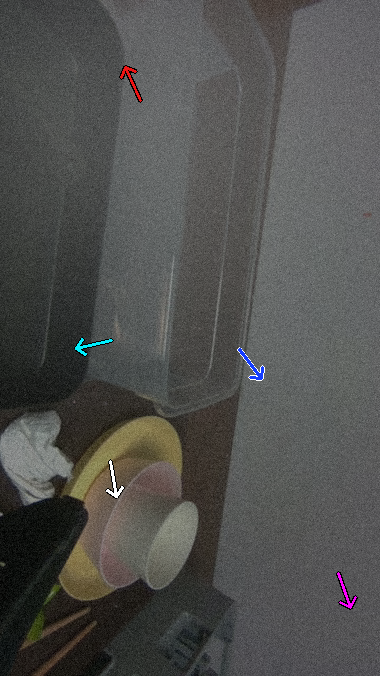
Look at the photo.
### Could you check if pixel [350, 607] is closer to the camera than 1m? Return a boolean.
true

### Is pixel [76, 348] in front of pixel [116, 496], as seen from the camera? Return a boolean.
true

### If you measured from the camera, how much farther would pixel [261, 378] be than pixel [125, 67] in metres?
0.350

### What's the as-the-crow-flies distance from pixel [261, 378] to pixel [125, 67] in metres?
0.470

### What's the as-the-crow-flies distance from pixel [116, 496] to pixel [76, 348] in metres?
0.139

